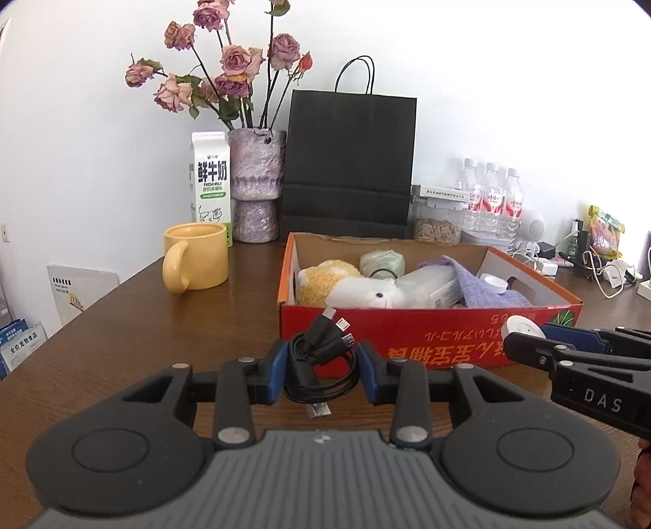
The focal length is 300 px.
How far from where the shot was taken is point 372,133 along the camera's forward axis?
1.774 ft

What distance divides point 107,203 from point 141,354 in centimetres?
71.8

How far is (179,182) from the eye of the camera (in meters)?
0.693

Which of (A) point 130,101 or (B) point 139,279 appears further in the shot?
(A) point 130,101

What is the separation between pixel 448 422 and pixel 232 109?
0.614 m

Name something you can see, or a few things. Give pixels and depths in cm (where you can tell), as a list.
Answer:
- red box (407,338): 23.4 cm
- tabletop (122,326): 28.9 cm
- coiled black cable (322,358)

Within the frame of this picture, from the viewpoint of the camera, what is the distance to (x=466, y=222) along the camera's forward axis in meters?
0.641

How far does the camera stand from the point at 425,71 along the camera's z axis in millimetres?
572

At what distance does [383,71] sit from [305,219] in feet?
1.308

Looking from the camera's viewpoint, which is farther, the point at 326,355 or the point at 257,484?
the point at 326,355

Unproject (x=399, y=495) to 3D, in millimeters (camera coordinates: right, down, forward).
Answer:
(13, 39, 42)

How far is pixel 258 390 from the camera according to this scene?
0.094 m

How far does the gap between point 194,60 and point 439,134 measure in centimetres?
63.5

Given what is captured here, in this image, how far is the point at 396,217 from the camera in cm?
58.7

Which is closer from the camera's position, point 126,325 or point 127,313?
point 126,325

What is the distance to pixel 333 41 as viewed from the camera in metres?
0.560

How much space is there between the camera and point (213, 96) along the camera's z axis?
20.86 inches

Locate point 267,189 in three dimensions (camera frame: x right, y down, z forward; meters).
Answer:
(-0.112, -0.163, 0.585)
